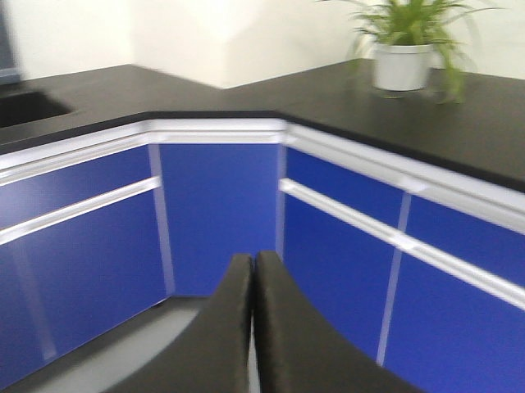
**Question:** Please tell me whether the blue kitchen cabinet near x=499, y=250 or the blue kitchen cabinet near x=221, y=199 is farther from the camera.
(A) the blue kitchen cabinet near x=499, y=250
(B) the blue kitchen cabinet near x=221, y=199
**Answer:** B

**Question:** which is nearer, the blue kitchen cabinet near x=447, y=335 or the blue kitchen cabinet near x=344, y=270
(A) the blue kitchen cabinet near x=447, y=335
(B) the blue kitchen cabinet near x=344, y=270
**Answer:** A

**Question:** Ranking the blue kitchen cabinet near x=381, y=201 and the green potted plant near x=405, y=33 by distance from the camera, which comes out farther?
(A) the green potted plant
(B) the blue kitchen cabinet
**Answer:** A

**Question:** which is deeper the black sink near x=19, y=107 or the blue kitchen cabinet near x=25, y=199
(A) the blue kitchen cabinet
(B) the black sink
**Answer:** B

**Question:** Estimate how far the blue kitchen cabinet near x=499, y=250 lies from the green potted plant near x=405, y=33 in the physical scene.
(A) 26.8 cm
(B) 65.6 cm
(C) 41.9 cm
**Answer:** B

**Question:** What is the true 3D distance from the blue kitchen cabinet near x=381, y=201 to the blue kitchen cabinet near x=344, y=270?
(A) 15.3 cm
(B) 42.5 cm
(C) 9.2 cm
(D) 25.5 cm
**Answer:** D

